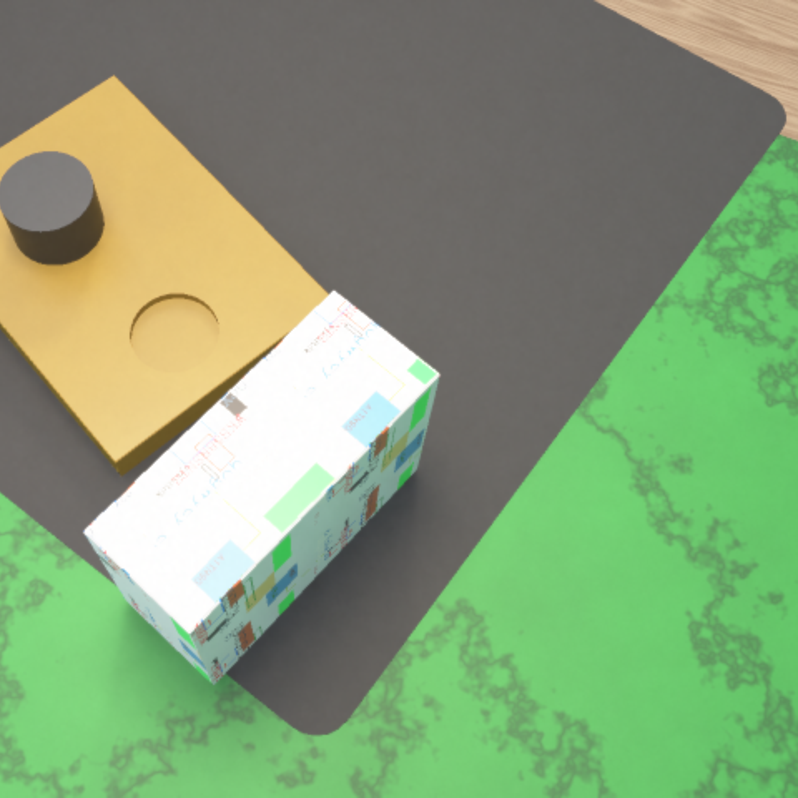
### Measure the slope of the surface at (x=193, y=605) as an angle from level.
0°

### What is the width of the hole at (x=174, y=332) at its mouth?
4.4 cm

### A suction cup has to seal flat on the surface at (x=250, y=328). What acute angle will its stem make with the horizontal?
90°

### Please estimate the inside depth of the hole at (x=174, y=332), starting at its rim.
0.5 cm

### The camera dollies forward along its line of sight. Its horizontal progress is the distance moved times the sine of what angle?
25°

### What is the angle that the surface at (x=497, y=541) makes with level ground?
0°

